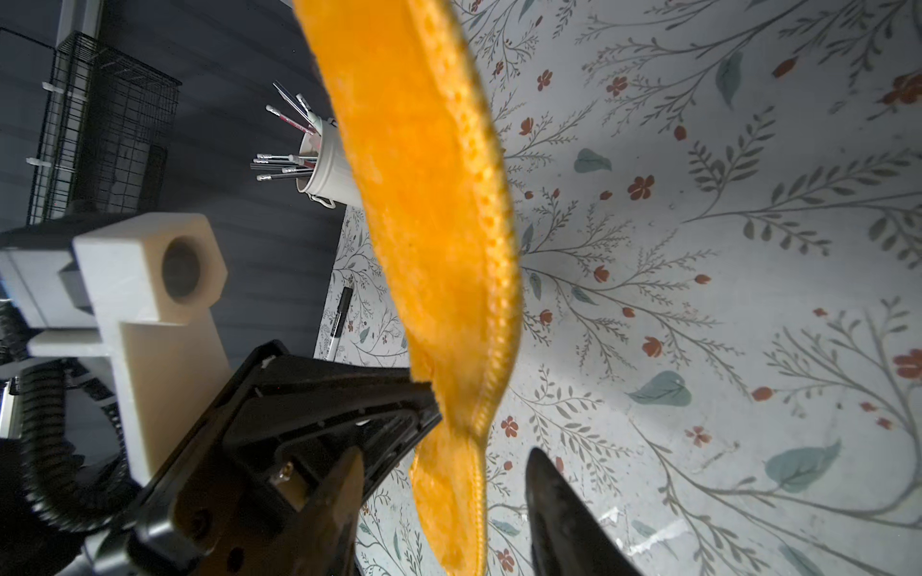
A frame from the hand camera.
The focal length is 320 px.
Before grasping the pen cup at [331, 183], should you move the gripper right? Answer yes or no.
no

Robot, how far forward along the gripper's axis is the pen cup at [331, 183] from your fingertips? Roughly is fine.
37 cm

